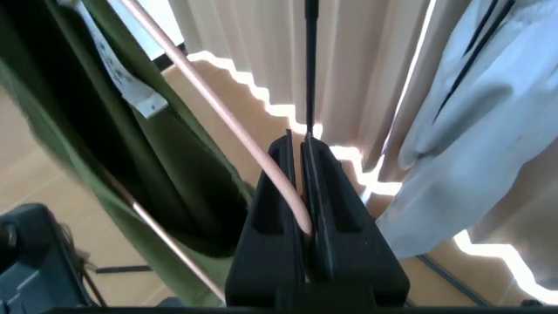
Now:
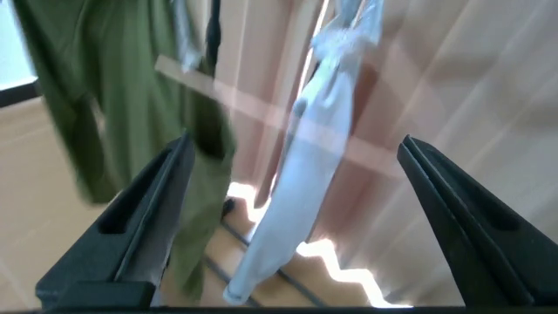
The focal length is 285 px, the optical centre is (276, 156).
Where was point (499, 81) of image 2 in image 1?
out of view
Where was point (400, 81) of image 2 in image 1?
out of view
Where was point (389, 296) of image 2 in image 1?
[544, 282]
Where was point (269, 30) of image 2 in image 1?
out of view
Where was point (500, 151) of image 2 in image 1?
out of view
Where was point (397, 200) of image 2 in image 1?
out of view
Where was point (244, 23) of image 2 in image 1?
out of view
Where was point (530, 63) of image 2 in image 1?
out of view
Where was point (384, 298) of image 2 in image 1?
[538, 283]
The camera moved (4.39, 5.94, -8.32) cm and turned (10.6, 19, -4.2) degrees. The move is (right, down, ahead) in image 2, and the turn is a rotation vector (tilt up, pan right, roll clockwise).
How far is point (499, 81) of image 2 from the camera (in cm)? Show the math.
In image 1: out of view, so can't triangulate
Depth by eye ≈ 50.2 cm
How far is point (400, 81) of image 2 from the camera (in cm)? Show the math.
In image 1: out of view, so can't triangulate
Depth by eye ≈ 59.3 cm
